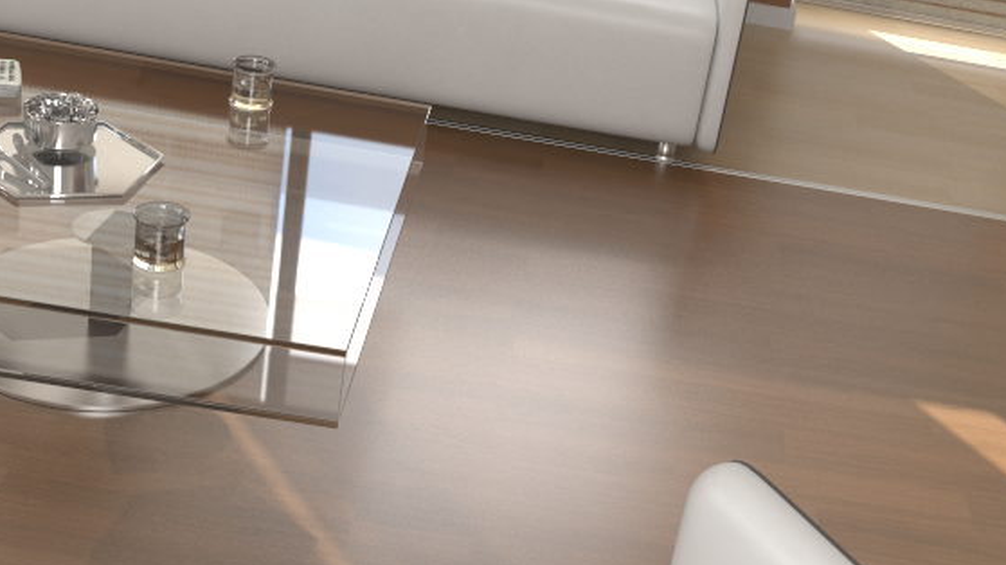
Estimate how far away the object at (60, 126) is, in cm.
257.4
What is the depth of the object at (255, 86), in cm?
285.6
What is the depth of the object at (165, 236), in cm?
230.5
